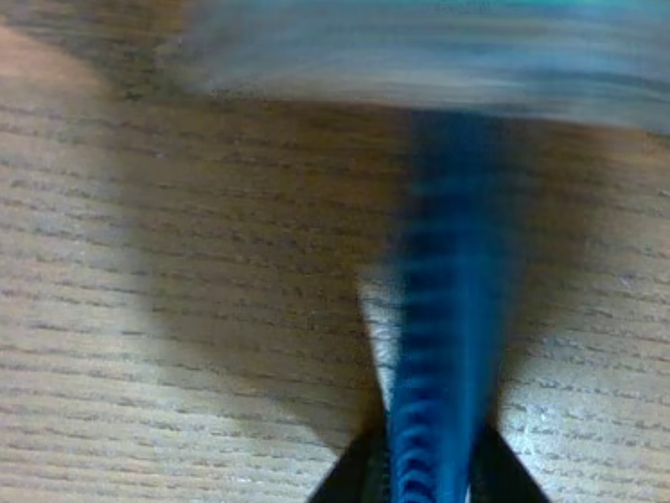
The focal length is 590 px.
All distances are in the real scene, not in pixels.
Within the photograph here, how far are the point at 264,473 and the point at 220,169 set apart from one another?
52mm

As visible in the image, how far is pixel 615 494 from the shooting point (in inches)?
3.74

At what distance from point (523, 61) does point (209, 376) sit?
0.063 m

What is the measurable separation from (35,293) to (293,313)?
0.036 metres

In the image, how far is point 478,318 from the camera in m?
0.081

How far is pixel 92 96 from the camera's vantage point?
0.075 meters

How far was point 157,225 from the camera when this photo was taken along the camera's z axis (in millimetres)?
81

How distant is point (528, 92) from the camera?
68 mm

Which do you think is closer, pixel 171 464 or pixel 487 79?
pixel 487 79

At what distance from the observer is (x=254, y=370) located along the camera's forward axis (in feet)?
0.297

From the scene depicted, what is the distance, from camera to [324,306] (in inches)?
3.31

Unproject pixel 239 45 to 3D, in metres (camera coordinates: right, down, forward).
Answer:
(-0.011, -0.024, 0.070)

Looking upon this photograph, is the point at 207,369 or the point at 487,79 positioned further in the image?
the point at 207,369

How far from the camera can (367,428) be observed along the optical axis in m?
0.093

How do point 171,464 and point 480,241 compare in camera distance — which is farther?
point 171,464

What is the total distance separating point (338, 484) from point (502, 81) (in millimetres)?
55

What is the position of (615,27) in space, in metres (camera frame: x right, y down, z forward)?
(0.032, -0.026, 0.064)

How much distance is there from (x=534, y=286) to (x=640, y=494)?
48 mm

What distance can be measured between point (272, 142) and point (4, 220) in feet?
0.125

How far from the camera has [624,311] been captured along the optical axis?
8.0 centimetres

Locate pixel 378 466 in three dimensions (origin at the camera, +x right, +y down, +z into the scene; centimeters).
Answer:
(0.6, 3.1, 8.5)
